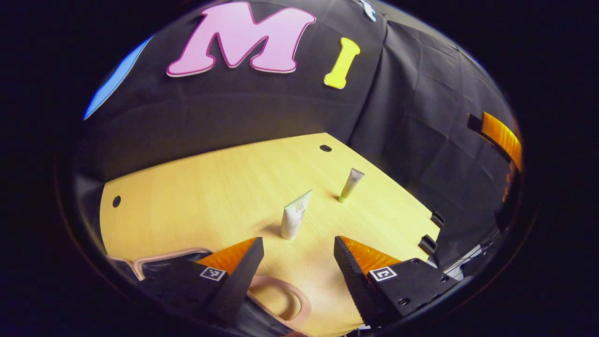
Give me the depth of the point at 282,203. Depth: 13.6 in.
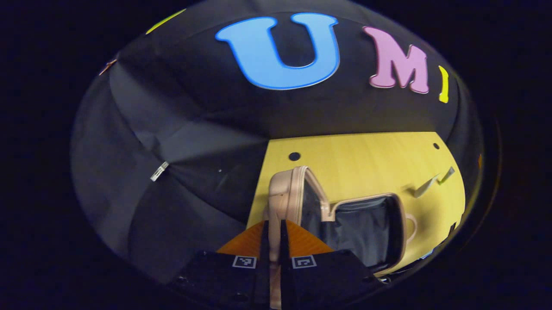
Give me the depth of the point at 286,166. Depth: 22.0 in.
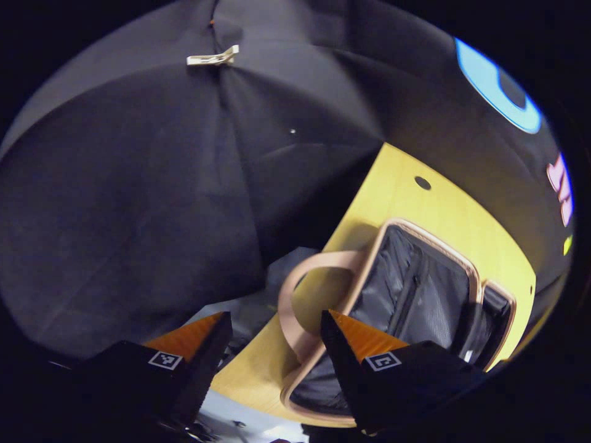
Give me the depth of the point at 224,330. Depth: 4.3 in.
